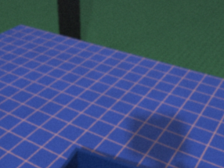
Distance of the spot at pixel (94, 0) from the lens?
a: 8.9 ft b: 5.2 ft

a

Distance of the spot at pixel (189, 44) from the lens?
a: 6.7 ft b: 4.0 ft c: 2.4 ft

a

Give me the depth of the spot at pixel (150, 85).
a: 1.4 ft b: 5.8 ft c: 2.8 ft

a

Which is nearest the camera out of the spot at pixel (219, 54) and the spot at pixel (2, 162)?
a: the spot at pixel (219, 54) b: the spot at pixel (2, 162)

b

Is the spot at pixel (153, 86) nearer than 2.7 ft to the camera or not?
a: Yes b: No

a

